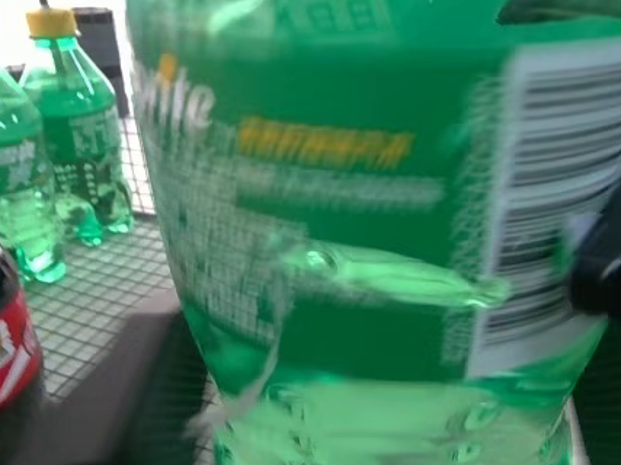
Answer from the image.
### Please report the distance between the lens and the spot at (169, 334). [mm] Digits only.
75

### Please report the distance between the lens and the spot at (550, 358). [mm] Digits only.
63

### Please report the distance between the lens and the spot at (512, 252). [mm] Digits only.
57

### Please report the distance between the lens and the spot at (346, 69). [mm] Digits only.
52

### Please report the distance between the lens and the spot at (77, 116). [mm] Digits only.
379

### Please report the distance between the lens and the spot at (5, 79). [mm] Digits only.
325

